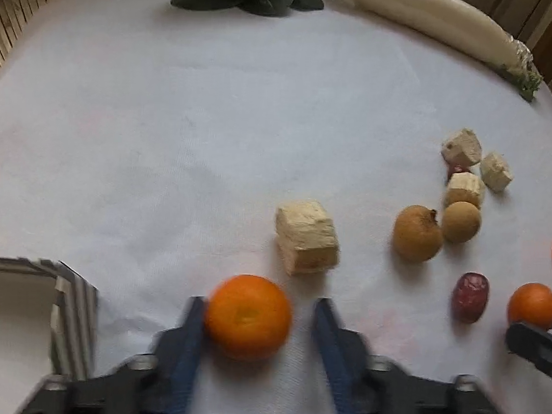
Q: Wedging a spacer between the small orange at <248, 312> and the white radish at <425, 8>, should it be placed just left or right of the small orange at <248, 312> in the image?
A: right
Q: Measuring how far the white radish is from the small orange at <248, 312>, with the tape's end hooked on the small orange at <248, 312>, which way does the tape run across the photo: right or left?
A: right
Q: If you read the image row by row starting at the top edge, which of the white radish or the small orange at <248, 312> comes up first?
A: the white radish
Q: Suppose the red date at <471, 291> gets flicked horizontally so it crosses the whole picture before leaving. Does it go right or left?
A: left
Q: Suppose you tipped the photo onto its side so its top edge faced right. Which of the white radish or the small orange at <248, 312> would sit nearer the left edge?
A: the small orange
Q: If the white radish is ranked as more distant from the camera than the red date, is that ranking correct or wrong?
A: correct
